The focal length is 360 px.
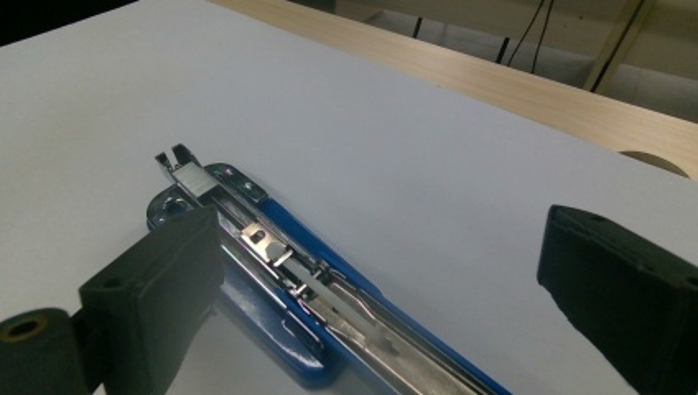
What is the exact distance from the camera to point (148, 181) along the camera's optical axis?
22.2cm

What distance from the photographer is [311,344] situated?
137mm

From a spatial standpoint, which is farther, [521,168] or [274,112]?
[274,112]

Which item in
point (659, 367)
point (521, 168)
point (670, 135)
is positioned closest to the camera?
point (659, 367)

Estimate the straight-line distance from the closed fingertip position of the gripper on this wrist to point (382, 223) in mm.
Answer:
82

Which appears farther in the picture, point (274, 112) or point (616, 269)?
point (274, 112)

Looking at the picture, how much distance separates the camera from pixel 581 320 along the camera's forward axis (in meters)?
0.081

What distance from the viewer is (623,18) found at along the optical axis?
1035mm

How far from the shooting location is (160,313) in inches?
2.49

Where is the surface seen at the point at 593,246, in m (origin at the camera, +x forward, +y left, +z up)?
(0.076, -0.052, -0.011)

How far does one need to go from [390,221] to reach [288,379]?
0.302ft

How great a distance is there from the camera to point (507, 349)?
14.7 cm

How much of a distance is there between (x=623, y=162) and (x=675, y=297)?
19.6 centimetres

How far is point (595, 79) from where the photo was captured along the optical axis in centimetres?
116.8

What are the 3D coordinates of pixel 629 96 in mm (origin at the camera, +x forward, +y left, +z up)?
(1085, -860, 308)

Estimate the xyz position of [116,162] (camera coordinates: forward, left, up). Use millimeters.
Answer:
(235, 154, 23)

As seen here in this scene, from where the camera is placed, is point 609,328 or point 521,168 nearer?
point 609,328

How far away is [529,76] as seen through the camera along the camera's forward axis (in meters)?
0.326

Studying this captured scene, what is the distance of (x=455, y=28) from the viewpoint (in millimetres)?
1412

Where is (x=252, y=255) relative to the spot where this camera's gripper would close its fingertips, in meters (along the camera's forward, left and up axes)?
(0.036, 0.049, -0.018)

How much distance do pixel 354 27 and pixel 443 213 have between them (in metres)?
0.298

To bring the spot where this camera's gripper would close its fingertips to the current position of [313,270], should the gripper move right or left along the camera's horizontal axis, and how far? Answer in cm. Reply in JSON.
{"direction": "left", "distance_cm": 2.2}

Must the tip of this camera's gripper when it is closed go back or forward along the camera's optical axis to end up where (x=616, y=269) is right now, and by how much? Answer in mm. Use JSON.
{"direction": "back", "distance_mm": 41}

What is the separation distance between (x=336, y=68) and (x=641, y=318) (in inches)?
11.02

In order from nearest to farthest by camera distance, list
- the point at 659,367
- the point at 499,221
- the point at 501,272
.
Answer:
the point at 659,367, the point at 501,272, the point at 499,221

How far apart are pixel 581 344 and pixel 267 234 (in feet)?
0.456

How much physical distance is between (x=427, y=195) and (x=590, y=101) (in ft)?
0.652
